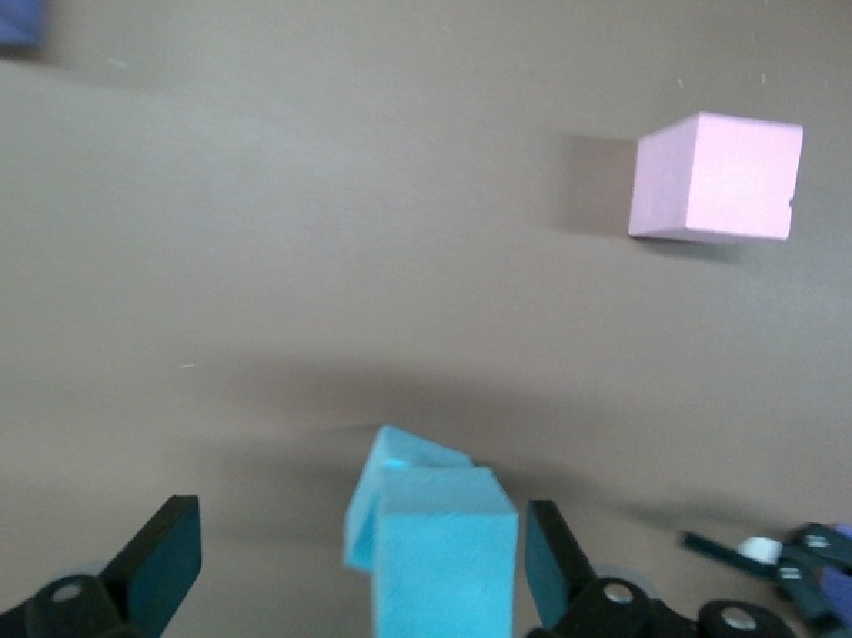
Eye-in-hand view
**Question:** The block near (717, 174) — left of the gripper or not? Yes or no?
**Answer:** no

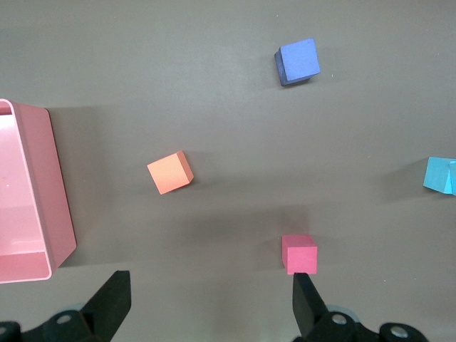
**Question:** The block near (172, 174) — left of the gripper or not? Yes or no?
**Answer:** yes

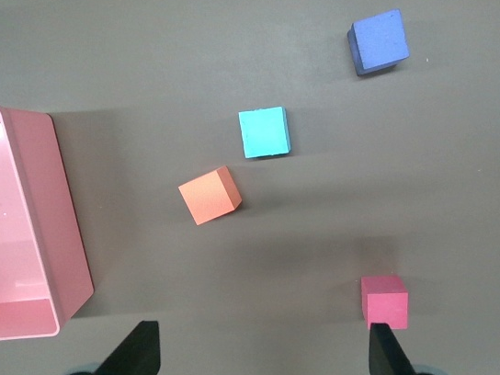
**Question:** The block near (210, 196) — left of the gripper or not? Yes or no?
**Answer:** yes

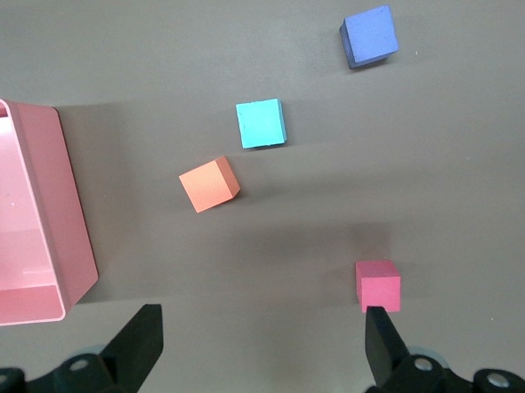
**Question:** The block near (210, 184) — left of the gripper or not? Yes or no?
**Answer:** yes

